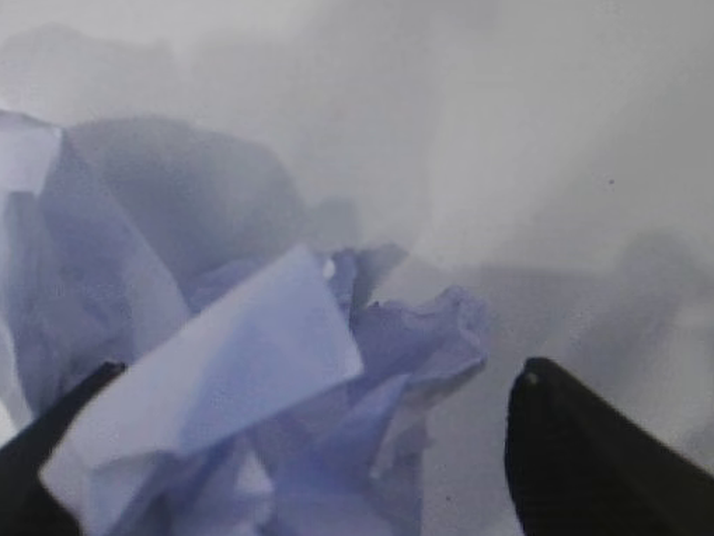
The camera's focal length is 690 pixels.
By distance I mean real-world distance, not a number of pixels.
Measure the straight-line distance from the spot at pixel x=382, y=104 to the spot at pixel x=700, y=27. Reply in plain English. The spot at pixel x=382, y=104 and the spot at pixel x=700, y=27 are 7.0cm apart.
What's the straight distance from the spot at pixel x=272, y=156 over to the spot at pixel x=616, y=114? Reply in plain English. The distance of the spot at pixel x=272, y=156 from the spot at pixel x=616, y=114 is about 7.8cm.
Where along the depth axis is the spot at pixel x=446, y=208, counting from the camera? Reply in plain English. The spot at pixel x=446, y=208 sits 15.9cm from the camera.
How distant is the spot at pixel x=320, y=110 from the spot at pixel x=446, y=208? Reply in plain English. The direct distance between the spot at pixel x=446, y=208 and the spot at pixel x=320, y=110 works out to 3.7cm.
What's the camera depth reading for the spot at pixel x=382, y=104? Reply in plain English. Looking through the camera, the spot at pixel x=382, y=104 is about 15.8cm away.
Tell me the distance from the viewpoint to the spot at pixel x=320, y=110. Reply in plain English. The photo places the spot at pixel x=320, y=110 at a depth of 15.9cm.
